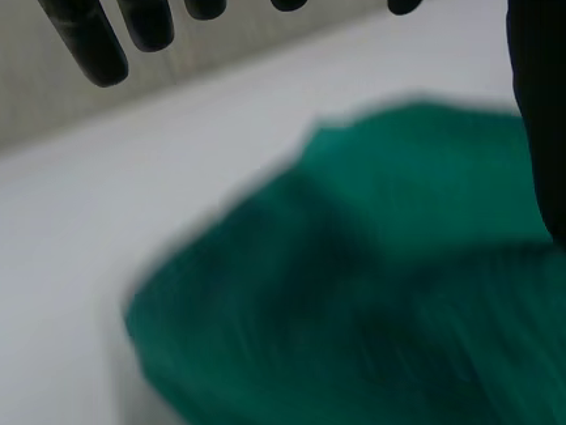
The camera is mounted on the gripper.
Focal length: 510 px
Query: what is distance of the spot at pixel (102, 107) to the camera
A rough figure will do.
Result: 25 inches.
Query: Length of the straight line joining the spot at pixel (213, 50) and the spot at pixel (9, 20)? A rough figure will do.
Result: 9 inches.
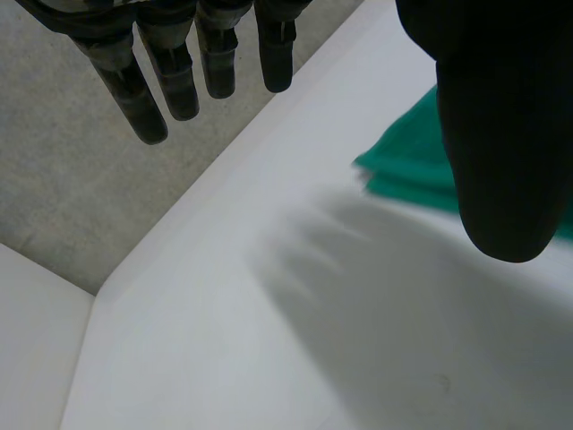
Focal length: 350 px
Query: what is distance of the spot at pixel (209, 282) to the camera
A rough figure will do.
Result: 12 inches.
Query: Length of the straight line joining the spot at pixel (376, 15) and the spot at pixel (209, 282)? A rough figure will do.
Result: 18 inches.
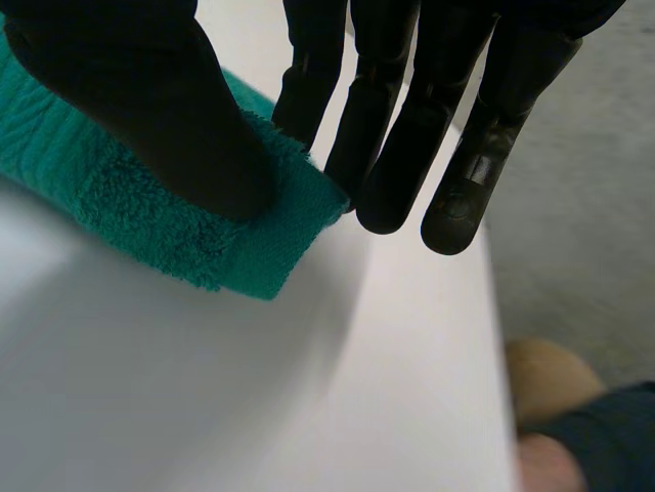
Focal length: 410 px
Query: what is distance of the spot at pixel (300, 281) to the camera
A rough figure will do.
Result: 8 inches.
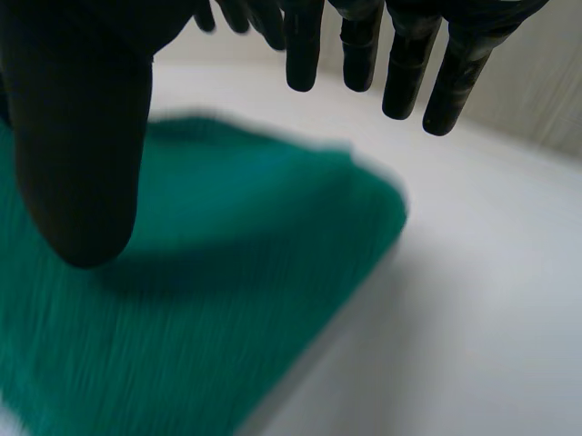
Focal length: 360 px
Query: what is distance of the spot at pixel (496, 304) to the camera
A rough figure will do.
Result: 8 inches.
